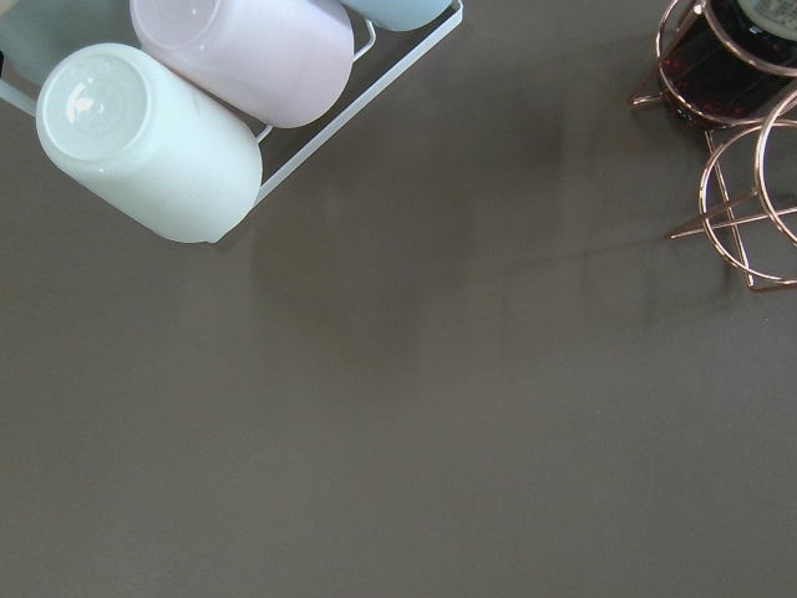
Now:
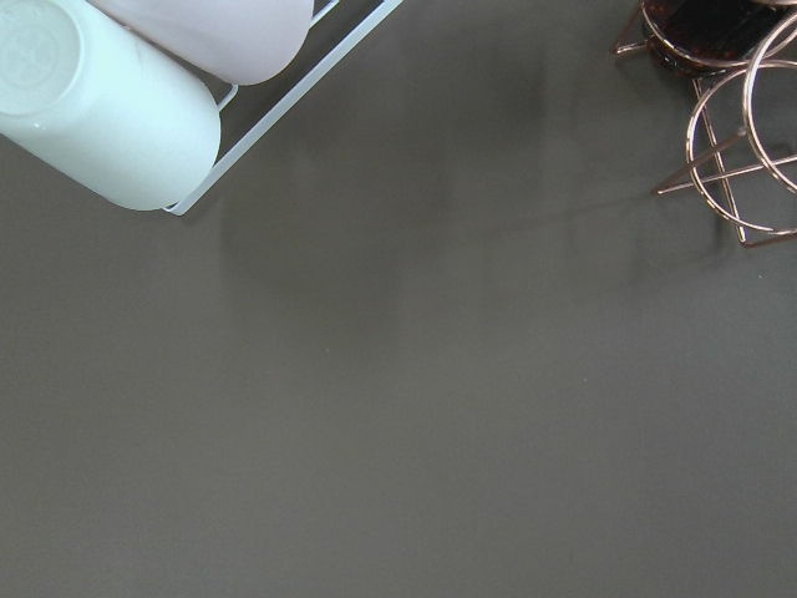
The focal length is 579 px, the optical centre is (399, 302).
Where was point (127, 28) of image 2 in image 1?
[186, 80]
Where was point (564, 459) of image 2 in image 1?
[575, 489]
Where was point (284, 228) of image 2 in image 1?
[312, 259]
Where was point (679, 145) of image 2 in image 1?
[692, 192]
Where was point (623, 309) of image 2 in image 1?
[634, 347]
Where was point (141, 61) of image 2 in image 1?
[198, 111]
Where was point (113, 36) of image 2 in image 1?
[175, 90]
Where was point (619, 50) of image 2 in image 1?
[635, 101]
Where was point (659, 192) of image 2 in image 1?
[672, 236]
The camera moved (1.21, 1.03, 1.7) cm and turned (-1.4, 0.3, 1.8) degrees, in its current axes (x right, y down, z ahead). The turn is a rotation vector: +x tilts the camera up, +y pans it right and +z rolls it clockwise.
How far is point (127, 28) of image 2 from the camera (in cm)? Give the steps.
In image 1: (186, 80)
Lens distortion: small
Without the rotation = (186, 80) rotated by (1.4, -0.3, -1.8) degrees = (173, 70)
Disparity in x = 173 - 127 = 46 px
Pixels from centre = 173 - 399 = -226 px
Depth = (focal length * move right - pixels from centre * move ahead) / disparity = (579 * 1.21 - (-226) * 1.7) / 46 = (700.59 - (-384.2)) / 46 = 1084.79 / 46 = 23.6 cm
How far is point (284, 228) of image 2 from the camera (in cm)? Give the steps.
In image 1: (312, 259)
Lens distortion: small
Without the rotation = (312, 259) rotated by (1.4, -0.3, -1.8) degrees = (307, 248)
Disparity in x = 307 - 284 = 23 px
Pixels from centre = 307 - 399 = -92 px
Depth = (focal length * move right - pixels from centre * move ahead) / disparity = (579 * 1.21 - (-92) * 1.7) / 23 = (700.59 - (-156.4)) / 23 = 856.99 / 23 = 37.3 cm
